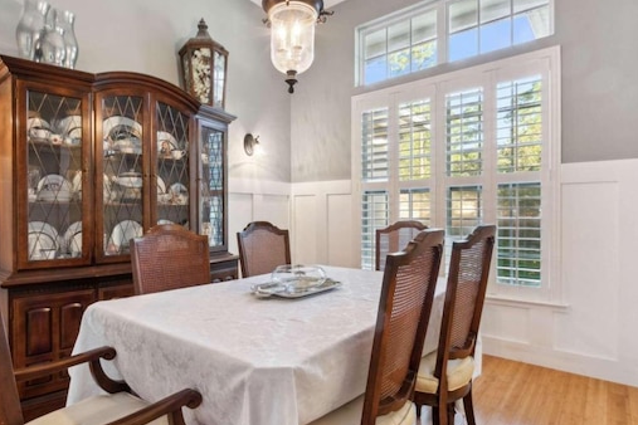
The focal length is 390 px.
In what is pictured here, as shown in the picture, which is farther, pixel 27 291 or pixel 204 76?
pixel 204 76

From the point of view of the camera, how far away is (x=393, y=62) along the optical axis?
3.63 metres

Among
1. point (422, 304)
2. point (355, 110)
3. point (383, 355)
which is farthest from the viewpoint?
point (355, 110)

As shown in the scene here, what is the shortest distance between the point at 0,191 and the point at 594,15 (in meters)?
3.86

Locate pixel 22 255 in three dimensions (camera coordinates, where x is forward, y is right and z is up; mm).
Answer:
(1951, -1586, -232)

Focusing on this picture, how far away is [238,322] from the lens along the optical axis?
4.16 ft

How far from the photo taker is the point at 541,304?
287cm

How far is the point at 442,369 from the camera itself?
4.88 feet

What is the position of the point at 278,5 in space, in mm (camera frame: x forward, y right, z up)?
(1585, -168, 843)

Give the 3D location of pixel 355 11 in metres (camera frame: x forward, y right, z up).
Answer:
(3.81, 0.34, 1.94)

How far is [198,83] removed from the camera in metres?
3.04

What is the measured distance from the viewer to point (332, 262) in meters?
3.96

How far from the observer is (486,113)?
308 cm

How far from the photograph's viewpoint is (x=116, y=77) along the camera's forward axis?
2.33 metres

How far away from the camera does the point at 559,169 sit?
2815 millimetres

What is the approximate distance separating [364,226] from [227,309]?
244cm

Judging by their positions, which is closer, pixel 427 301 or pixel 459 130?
pixel 427 301

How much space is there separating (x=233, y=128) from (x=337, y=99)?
1.09m

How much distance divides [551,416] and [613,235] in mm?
1243

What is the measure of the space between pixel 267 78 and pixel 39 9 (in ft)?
7.11

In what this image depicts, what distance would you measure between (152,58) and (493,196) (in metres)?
2.84

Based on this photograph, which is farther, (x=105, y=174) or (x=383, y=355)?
(x=105, y=174)

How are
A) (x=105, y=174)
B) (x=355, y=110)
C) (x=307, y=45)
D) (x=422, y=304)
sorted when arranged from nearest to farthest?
(x=422, y=304), (x=307, y=45), (x=105, y=174), (x=355, y=110)
